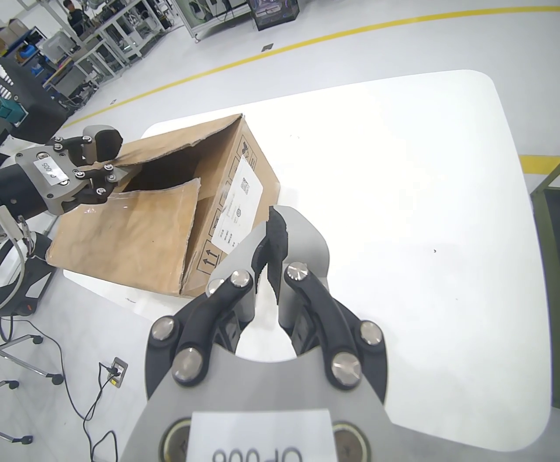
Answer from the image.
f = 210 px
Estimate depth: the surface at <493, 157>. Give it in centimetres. 28.8 centimetres
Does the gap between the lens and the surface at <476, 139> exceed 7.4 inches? yes
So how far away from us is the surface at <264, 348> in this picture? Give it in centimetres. 28.4 centimetres
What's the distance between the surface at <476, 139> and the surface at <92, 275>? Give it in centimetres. 59.4 centimetres
